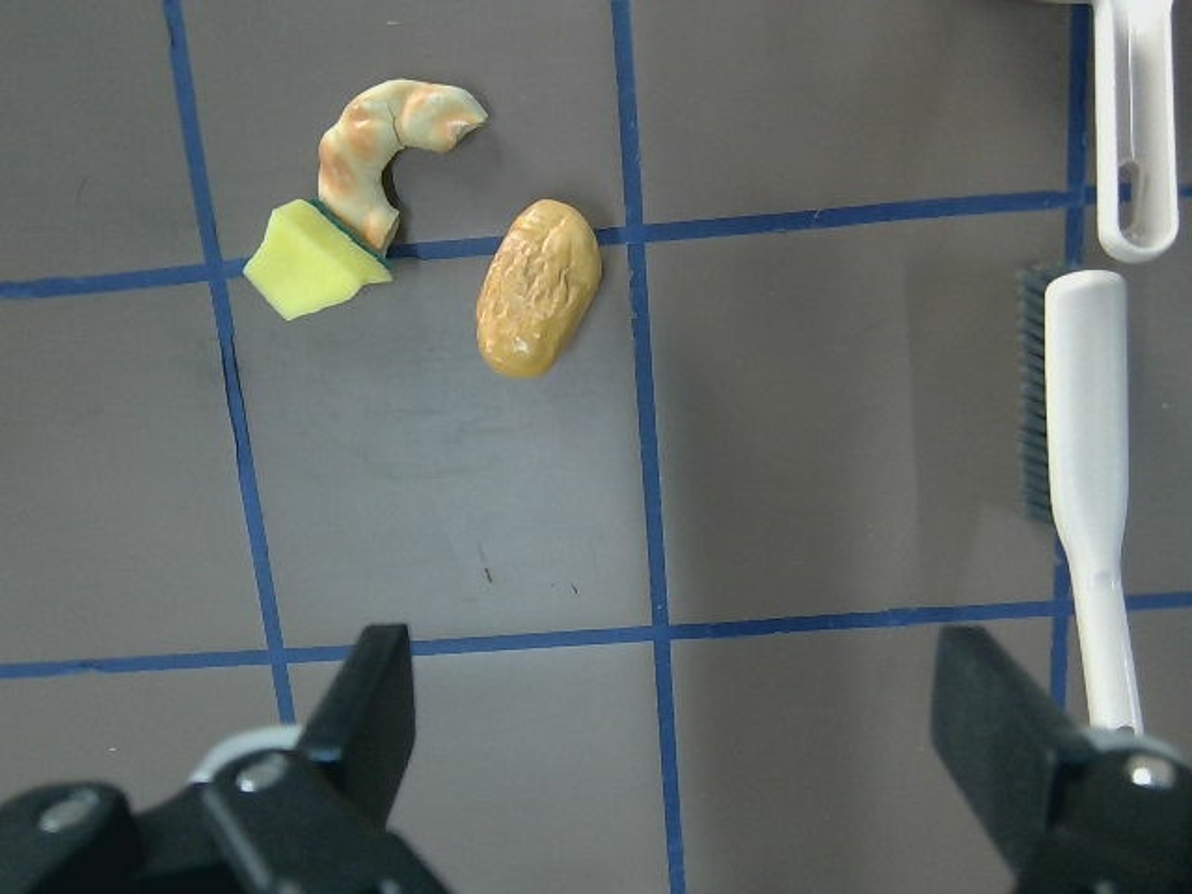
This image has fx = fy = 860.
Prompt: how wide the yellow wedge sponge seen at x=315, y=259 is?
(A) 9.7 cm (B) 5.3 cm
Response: B

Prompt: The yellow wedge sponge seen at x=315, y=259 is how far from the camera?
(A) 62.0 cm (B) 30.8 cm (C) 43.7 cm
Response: C

